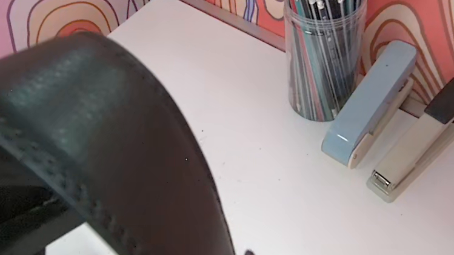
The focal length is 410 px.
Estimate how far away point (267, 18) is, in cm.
64.1
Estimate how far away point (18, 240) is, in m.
0.115
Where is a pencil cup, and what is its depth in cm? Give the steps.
Pixel: (322, 43)
Opposite edges: (288, 63), (358, 62)
Size in pixels = sqrt((358 - 288)**2 + (63 - 62)**2) = 70 px
True size ~ 7.9 cm
Distance = focal length * true size / size in pixels = 410 * 7.9 / 70 = 46.3 cm
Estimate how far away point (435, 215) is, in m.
0.422
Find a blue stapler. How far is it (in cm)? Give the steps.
Pixel: (382, 91)
Opposite edges: (335, 158), (413, 46)
Size in pixels = sqrt((413 - 335)**2 + (158 - 46)**2) = 136 px
True size ~ 15.5 cm
Distance = focal length * true size / size in pixels = 410 * 15.5 / 136 = 46.7 cm
